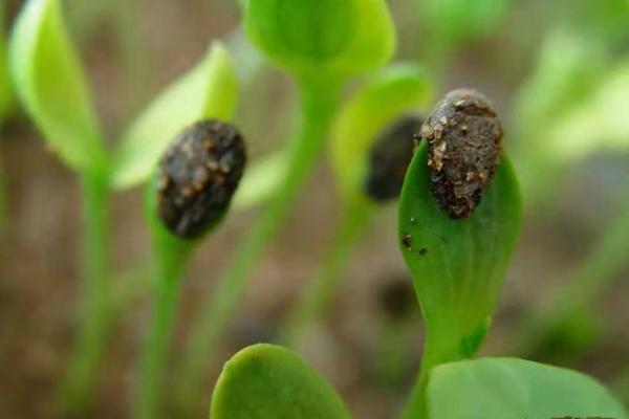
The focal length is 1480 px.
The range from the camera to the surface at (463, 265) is 6.6 centimeters.
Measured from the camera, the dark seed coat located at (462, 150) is 6.3 centimeters away.
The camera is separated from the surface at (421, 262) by 6.5 centimeters.
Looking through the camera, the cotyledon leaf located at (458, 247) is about 6.6 centimeters away.
